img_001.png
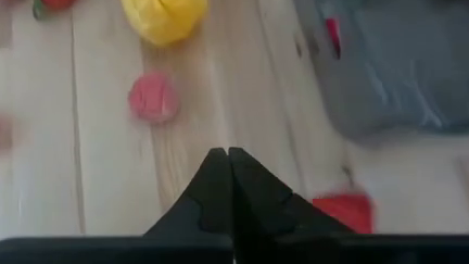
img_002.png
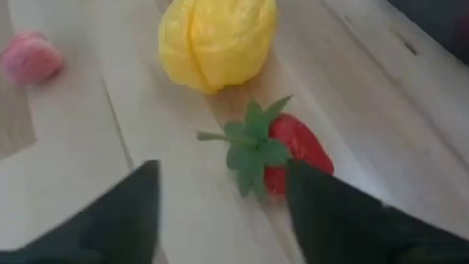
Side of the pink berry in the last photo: left.
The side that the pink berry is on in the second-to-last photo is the left.
